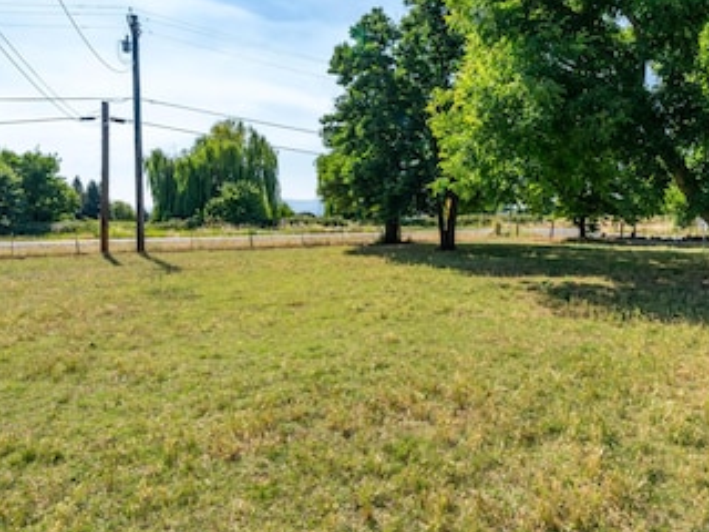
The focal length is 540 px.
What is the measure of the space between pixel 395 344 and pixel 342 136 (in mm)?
17540

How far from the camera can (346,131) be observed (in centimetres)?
2339

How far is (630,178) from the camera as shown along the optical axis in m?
12.9

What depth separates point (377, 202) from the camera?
74.9 ft

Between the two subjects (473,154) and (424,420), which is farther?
(473,154)

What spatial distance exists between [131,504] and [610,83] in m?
10.3

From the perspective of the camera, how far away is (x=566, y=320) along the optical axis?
8.27 meters

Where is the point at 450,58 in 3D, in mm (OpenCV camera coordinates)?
(4145, -8720, 21741)

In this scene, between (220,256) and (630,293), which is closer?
(630,293)

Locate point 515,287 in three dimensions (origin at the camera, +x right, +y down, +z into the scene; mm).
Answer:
(3740, 473, 11936)

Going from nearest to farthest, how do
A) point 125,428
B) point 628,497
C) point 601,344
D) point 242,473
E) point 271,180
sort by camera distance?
point 628,497, point 242,473, point 125,428, point 601,344, point 271,180

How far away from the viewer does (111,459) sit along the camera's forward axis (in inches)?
180

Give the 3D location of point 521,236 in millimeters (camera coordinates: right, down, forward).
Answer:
(12077, -2145, 36777)

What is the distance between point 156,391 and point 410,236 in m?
29.9

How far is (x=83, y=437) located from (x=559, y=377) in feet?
14.1

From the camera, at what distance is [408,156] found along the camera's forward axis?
872 inches

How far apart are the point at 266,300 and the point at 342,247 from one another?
15.4 meters

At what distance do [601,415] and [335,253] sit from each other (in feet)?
60.6

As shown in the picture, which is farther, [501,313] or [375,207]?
[375,207]

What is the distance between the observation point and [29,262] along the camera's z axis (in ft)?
70.0

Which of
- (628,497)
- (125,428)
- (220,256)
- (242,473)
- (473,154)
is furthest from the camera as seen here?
(220,256)

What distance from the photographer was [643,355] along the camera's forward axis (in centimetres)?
600

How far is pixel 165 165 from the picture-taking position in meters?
49.6
